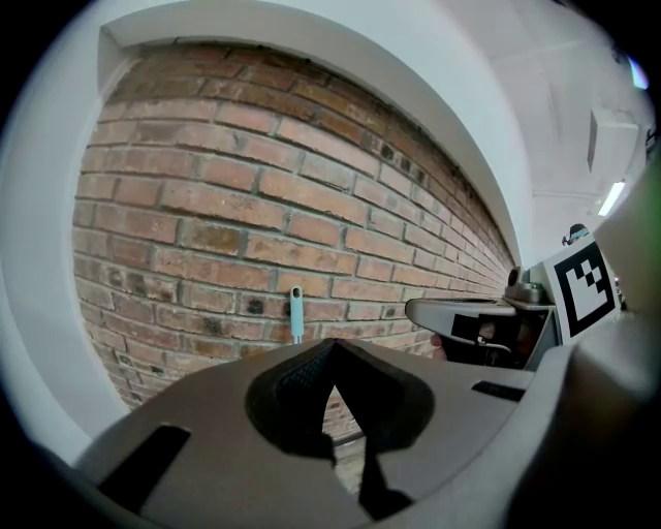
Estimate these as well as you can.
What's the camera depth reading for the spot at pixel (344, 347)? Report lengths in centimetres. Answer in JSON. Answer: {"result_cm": 9.1}
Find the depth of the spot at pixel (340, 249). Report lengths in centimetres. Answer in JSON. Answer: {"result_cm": 32.9}
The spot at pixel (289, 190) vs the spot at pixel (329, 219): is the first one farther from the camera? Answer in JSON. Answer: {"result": false}
